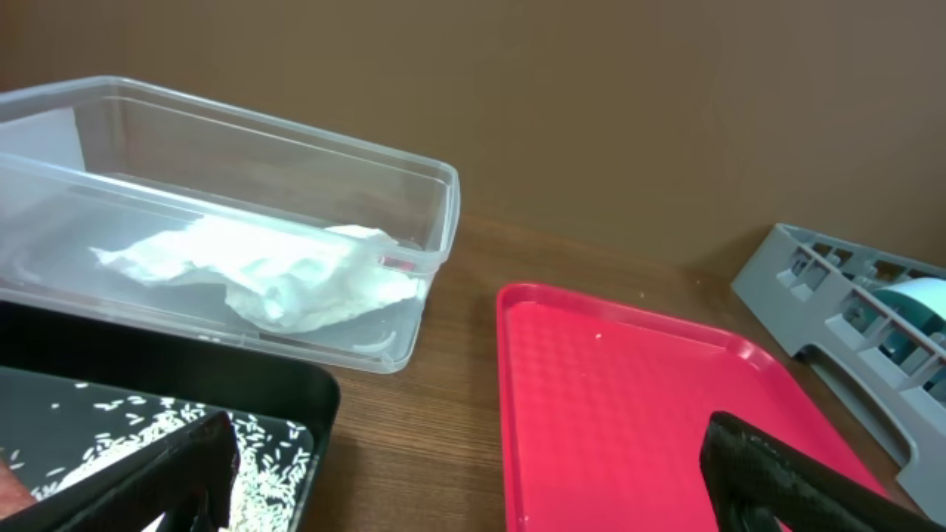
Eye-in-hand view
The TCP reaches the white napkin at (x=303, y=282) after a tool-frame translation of 11.5 cm to the left, 8.0 cm down and 21.5 cm forward.
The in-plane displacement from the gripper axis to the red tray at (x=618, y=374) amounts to 12.5 cm to the right and 19.3 cm down.
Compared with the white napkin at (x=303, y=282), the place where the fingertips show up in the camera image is lower.
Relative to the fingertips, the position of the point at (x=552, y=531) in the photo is lower.
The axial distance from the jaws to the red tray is 26.0 cm.
